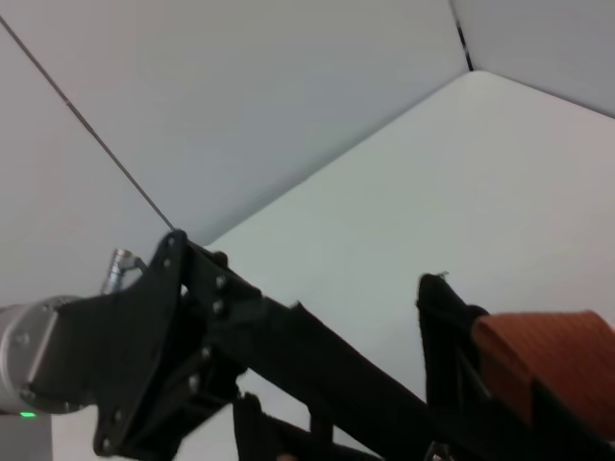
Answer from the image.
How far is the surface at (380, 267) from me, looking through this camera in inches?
It's about 21 inches away.
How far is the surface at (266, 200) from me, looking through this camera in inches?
It's about 29 inches away.
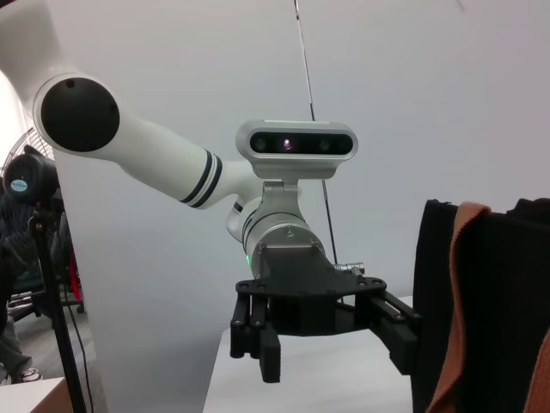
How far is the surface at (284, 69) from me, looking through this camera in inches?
It's about 31 inches away.
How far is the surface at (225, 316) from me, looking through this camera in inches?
It's about 33 inches away.
